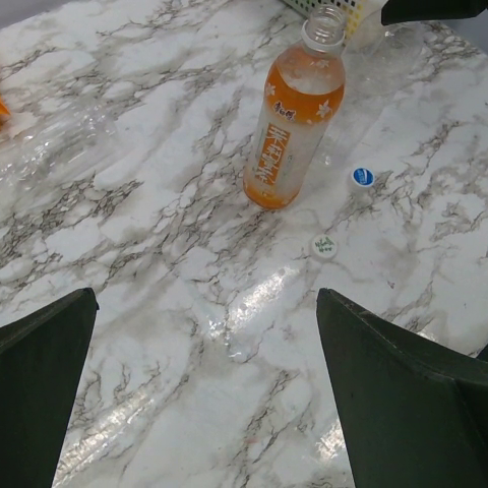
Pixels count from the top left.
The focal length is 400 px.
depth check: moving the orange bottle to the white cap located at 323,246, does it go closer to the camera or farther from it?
Farther.
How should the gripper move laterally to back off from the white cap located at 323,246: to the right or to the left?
Left.
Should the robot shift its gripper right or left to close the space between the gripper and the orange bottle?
Right.
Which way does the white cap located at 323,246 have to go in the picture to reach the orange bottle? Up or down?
Up.
